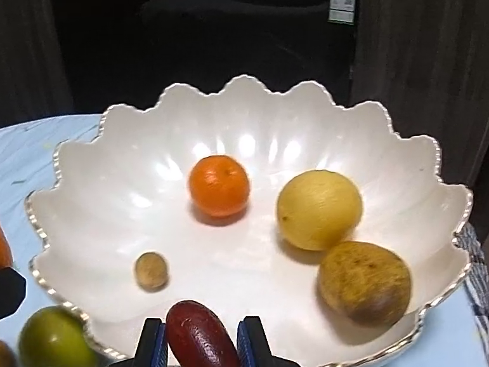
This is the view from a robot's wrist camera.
Tell me which is smaller in real life, the lemon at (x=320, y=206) or the dark red date.
a) the dark red date
b) the lemon
Answer:
a
For the dark red date at (x=200, y=344) to reach the location of the lemon at (x=320, y=206), what distances along the camera's left/right, up/down and forward/back are needed?
a) 0.074 metres to the right / 0.048 metres up / 0.119 metres forward
b) 0.074 metres to the right / 0.048 metres down / 0.119 metres forward
c) 0.074 metres to the left / 0.048 metres down / 0.119 metres forward
d) 0.074 metres to the left / 0.048 metres up / 0.119 metres forward
Answer:
a
Okay, so there's the dark red date. Is the white scalloped bowl at (x=116, y=204) farther from the camera than that, or closer?
a) closer
b) farther
Answer:
b
Looking at the picture, would you say the dark red date is left or right of the white scalloped bowl at (x=116, y=204)?
a) left
b) right
Answer:
b
